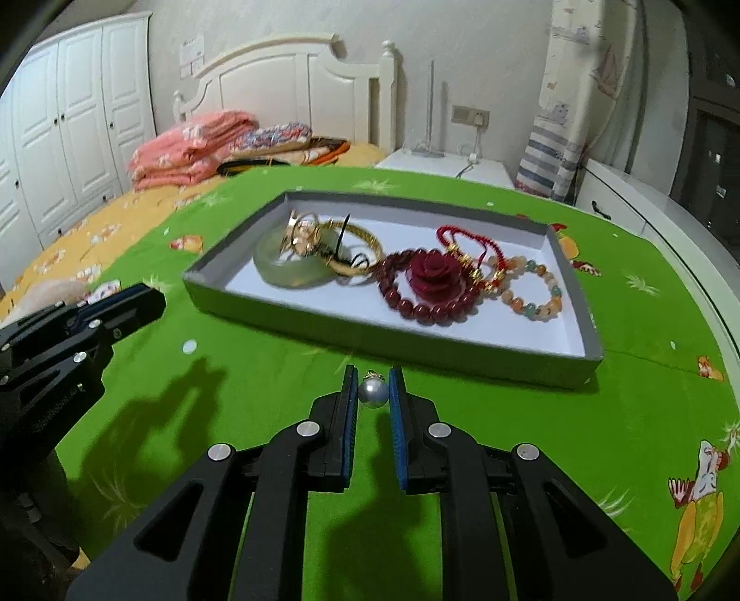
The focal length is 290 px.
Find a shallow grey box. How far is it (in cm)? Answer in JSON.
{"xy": [491, 355], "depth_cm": 14.1}
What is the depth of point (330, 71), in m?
1.03
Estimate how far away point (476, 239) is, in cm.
22.3
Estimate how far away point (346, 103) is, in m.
1.14
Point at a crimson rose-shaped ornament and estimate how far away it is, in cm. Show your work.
Pixel: (433, 274)
Edge pixels: (407, 278), (461, 274)
Size in pixels = sqrt((461 - 407)^2 + (278 - 274)^2) = 54 px
Real size ≈ 3.9 cm
Distance = focal length * real size / size in pixels = 290 * 3.9 / 54 = 20.9 cm
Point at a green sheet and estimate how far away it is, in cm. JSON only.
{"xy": [144, 414], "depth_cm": 13.3}
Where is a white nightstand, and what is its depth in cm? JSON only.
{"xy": [489, 172], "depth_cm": 98.2}
